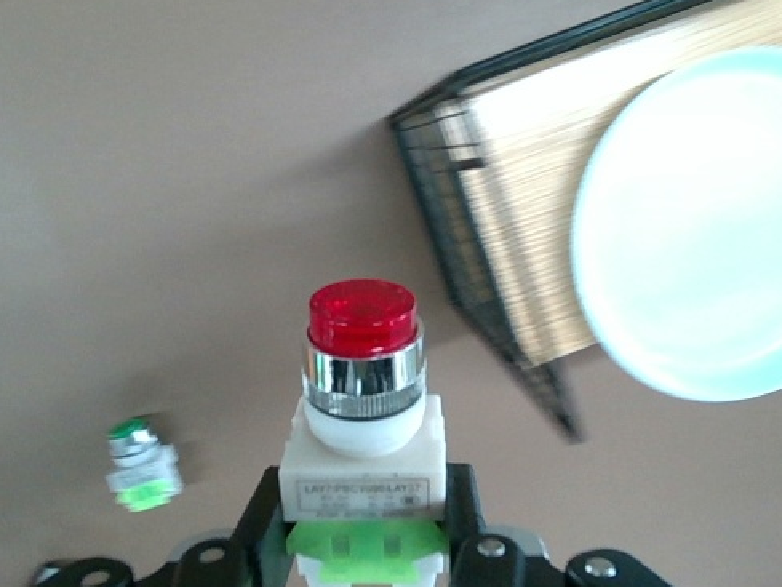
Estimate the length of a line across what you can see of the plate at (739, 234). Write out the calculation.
Real size ≈ 18.7 cm
Edge pixels: (738, 50), (738, 399)
Size in pixels = 399 - 50 = 349 px
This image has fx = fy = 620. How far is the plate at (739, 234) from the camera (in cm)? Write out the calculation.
Depth = focal length * real size / size in pixels = 620 * 18.7 / 349 = 33.2 cm
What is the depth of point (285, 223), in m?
0.463
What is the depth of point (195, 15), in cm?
42.9
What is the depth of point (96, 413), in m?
0.472
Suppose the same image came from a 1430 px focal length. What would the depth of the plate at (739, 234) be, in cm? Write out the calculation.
Depth = focal length * real size / size in pixels = 1430 * 18.7 / 349 = 76.6 cm
